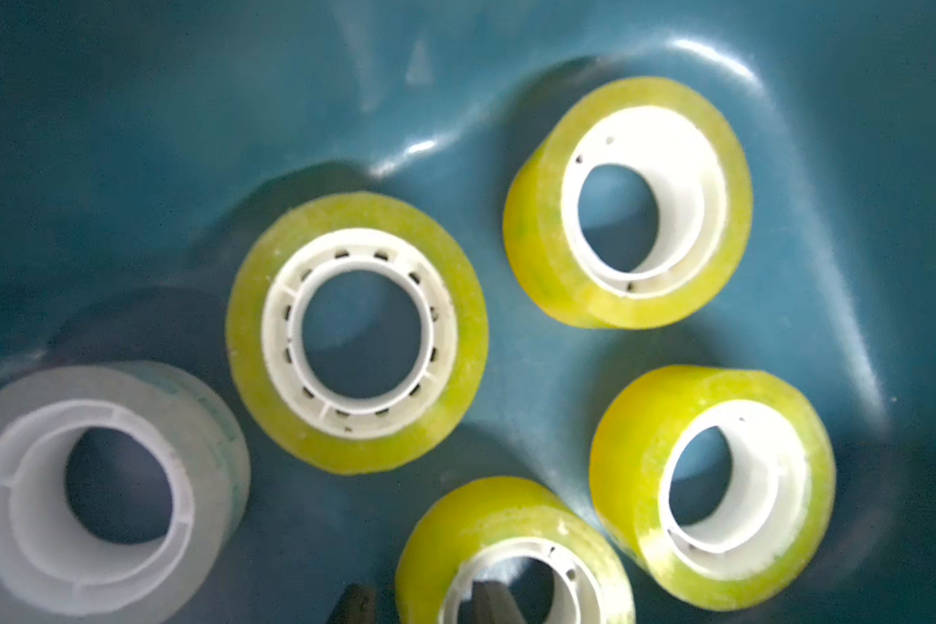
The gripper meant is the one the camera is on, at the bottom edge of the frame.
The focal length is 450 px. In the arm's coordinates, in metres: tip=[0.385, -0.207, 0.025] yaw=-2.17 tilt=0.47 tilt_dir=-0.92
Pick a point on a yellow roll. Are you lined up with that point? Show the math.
Yellow roll: at (497, 505)
Where the gripper would land: (416, 612)
Error right in the image ~ 0.016 m
Error up in the image ~ 0.022 m
Image right, in the arm's axes = (cos(yaw), sin(yaw)) = (cos(-2.17), sin(-2.17)) = (-0.564, -0.826)
Image up, in the arm's axes = (-sin(yaw), cos(yaw)) = (0.826, -0.564)
Move = error right * image right + error up * image up = 0.016 * (-0.564, -0.826) + 0.022 * (0.826, -0.564) = (0.009, -0.026) m
New position = tip + move = (0.385, -0.207) + (0.009, -0.026) = (0.394, -0.233) m
Length of the move = sqrt(0.009**2 + (-0.026)**2) = 0.028 m
Lined up (within 0.02 m)? 0.028 >= 0.02, so no
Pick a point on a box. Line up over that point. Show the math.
Box: at (48, 178)
Where the gripper would land: (416, 612)
Error right in the image ~ -0.067 m
Error up in the image ~ 0.082 m
Image right, in the arm's axes = (cos(yaw), sin(yaw)) = (cos(-2.17), sin(-2.17)) = (-0.564, -0.826)
Image up, in the arm's axes = (-sin(yaw), cos(yaw)) = (0.826, -0.564)
Move = error right * image right + error up * image up = -0.067 * (-0.564, -0.826) + 0.082 * (0.826, -0.564) = (0.106, 0.009) m
New position = tip + move = (0.385, -0.207) + (0.106, 0.009) = (0.491, -0.198) m
Length of the move = sqrt(0.106**2 + 0.009**2) = 0.106 m
Already lined up (within 0.02 m)? 0.106 >= 0.02, so no
